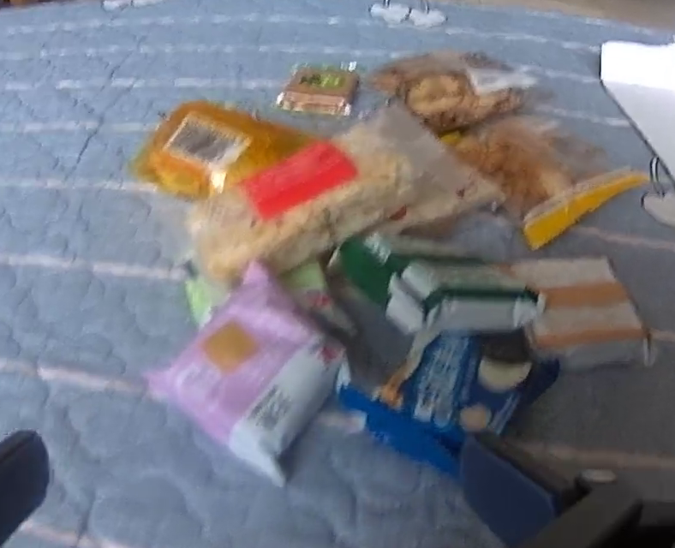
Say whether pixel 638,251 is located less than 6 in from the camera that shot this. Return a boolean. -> false
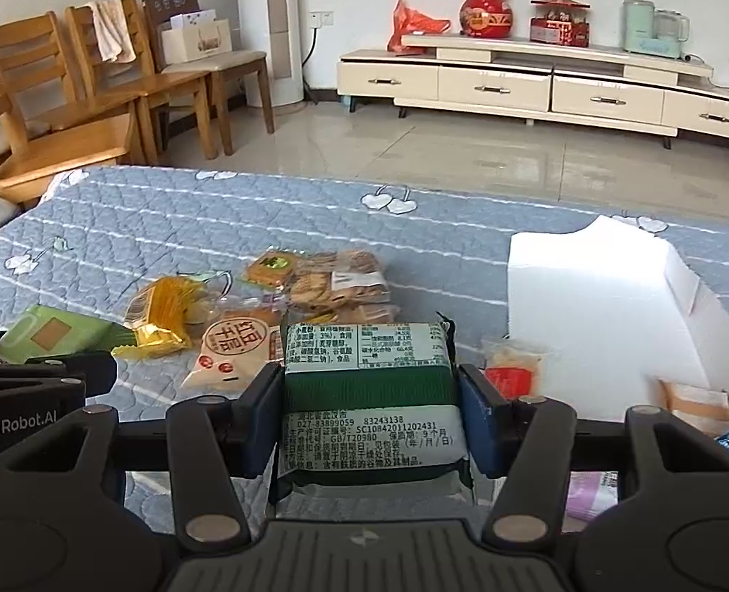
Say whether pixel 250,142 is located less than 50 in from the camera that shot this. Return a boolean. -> false
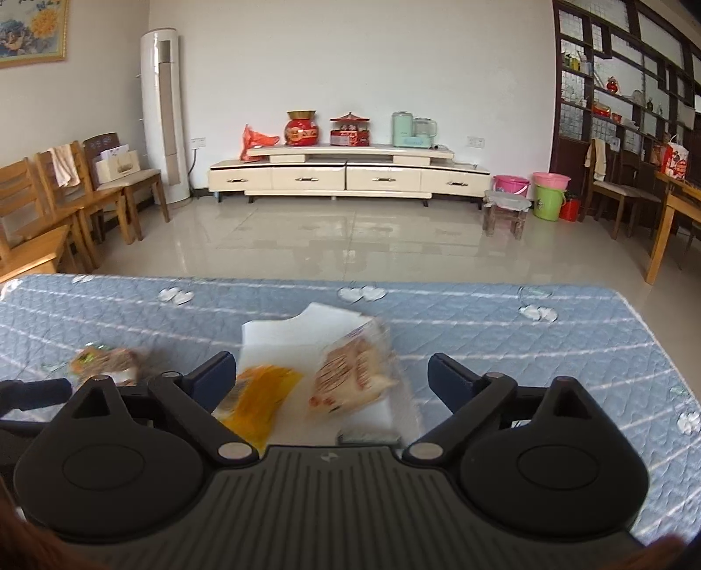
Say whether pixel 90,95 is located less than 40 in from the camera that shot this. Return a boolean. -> false
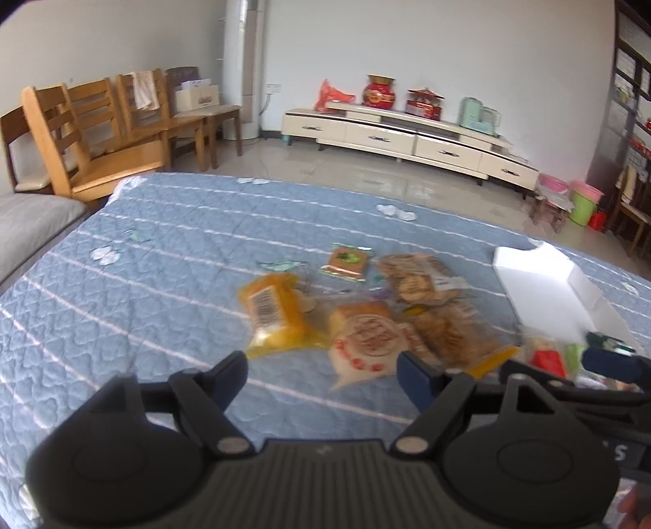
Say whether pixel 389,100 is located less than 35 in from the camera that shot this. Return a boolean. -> false
